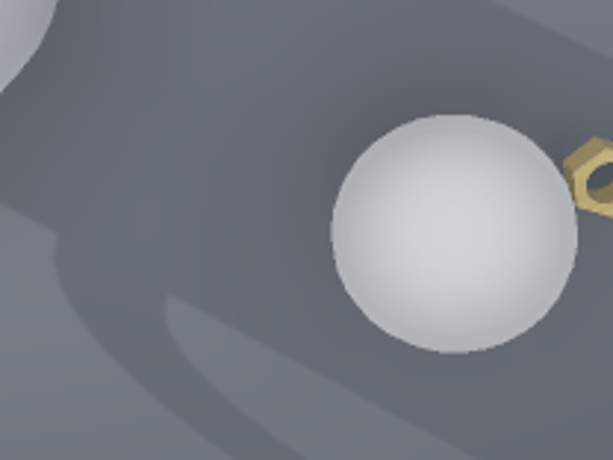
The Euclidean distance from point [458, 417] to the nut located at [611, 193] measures 63 mm.
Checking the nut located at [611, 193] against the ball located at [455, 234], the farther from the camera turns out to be the nut.
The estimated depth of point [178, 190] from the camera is 179 mm.
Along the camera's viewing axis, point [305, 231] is 184 mm out.
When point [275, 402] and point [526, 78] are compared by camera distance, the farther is point [275, 402].
